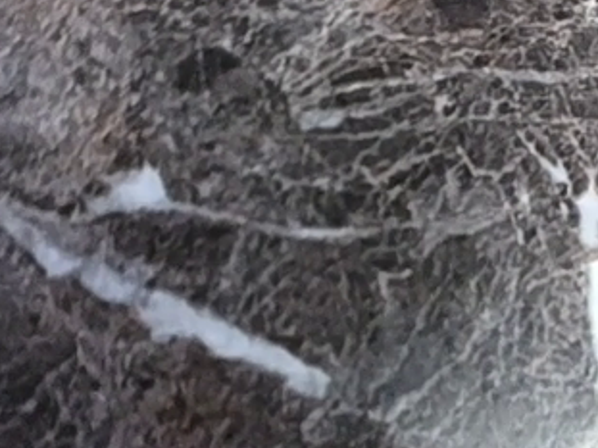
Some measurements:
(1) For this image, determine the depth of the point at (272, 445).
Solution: I'd say 9.8 centimeters.
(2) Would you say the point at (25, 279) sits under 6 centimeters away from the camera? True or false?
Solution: false
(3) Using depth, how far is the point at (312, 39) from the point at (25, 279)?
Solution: I'd say 5.8 centimeters.
